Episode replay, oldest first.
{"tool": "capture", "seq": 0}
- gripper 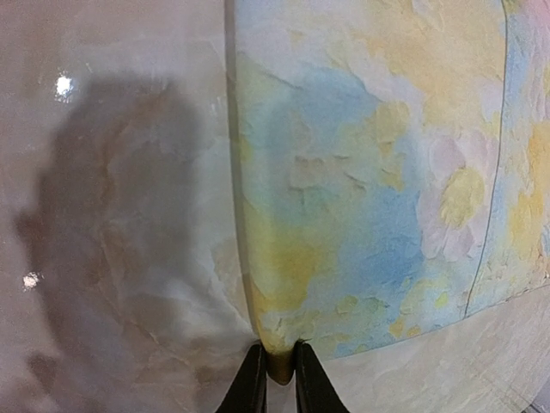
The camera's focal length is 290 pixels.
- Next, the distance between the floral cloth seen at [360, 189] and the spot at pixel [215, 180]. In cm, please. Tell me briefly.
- Roughly 4.3 centimeters.
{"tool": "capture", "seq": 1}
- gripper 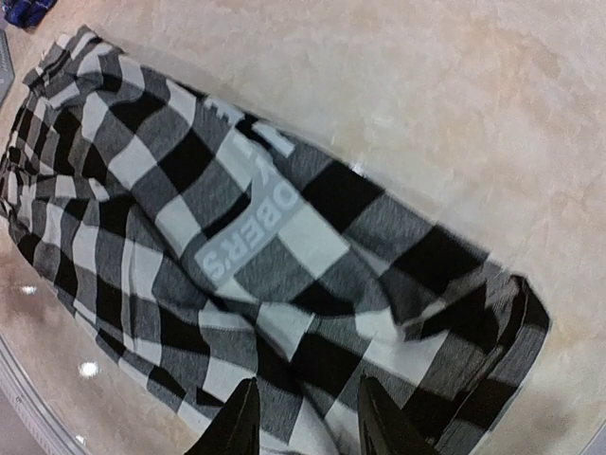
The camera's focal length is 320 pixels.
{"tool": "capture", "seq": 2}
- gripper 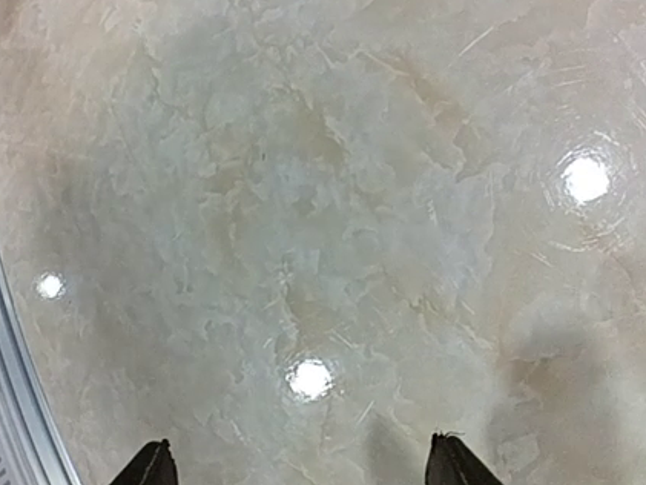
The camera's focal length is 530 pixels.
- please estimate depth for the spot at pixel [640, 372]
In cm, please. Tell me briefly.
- Close to 17.4 centimeters.
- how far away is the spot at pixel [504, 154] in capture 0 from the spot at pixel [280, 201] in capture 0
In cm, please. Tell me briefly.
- approx 10.5 centimeters
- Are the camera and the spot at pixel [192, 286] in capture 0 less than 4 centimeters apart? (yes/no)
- no
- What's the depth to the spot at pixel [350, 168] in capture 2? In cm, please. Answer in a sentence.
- The depth is 23.6 centimeters.
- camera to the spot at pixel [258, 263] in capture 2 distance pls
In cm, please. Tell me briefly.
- Looks like 25.6 centimeters.
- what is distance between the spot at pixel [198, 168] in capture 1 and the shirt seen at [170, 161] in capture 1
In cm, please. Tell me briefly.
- ~2.7 centimeters
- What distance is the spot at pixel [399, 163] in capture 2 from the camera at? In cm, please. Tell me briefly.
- Close to 22.5 centimeters.
